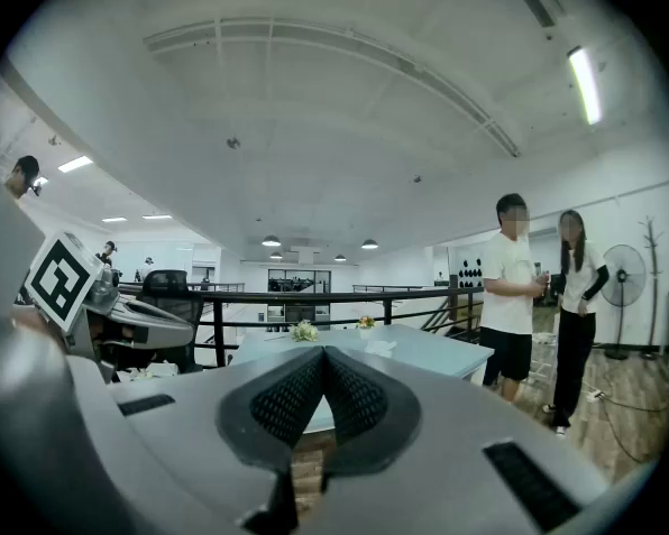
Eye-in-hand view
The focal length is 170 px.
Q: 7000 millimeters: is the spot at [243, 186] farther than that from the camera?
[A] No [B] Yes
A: [A]
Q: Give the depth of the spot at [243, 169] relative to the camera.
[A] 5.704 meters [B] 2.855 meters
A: [B]
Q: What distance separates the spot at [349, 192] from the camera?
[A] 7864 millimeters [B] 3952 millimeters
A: [B]
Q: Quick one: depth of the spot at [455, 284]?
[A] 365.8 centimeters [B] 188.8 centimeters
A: [A]
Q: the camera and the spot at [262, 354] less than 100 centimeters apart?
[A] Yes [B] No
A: [A]
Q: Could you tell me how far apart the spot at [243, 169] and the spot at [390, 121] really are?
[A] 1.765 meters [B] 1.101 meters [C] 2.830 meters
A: [C]
